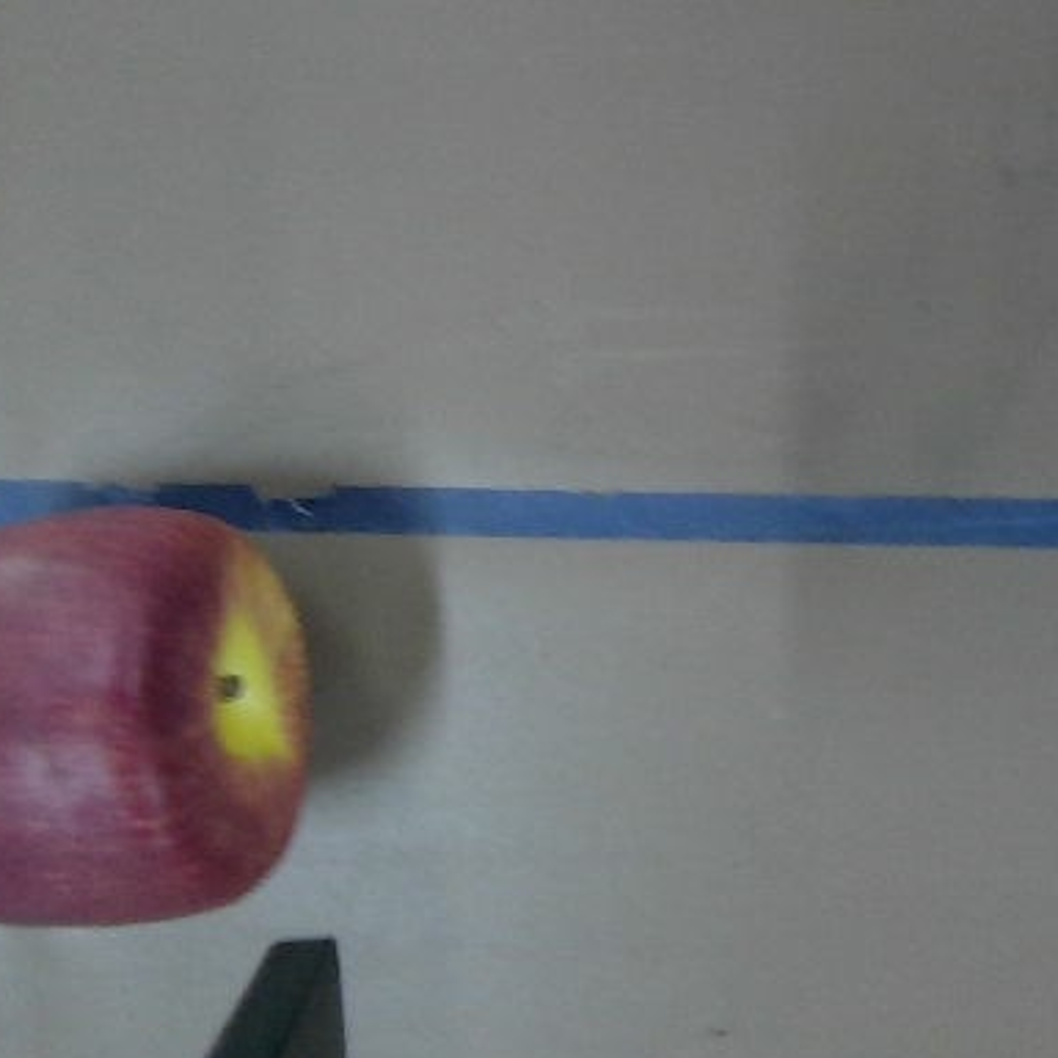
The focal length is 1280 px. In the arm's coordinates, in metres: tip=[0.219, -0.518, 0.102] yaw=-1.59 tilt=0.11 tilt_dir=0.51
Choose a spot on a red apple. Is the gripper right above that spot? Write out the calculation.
Red apple: at (67, 731)
Spot straight below the gripper: (716, 767)
Error right in the image: about -0.105 m
Error up in the image: about 0.021 m
Image right, in the arm's axes = (cos(yaw), sin(yaw)) = (cos(-1.59), sin(-1.59)) = (-0.019, -1.000)
Image up, in the arm's axes = (-sin(yaw), cos(yaw)) = (1.000, -0.019)
Move = error right * image right + error up * image up = -0.105 * (-0.019, -1.000) + 0.021 * (1.000, -0.019) = (0.023, 0.105) m
Target = tip + move = (0.219, -0.518) + (0.023, 0.105) = (0.242, -0.413) m
Distance to move = sqrt(0.023^2 + 0.105^2) = 0.107 m
Lined up (within 0.02 m)? 0.107 >= 0.02, so no
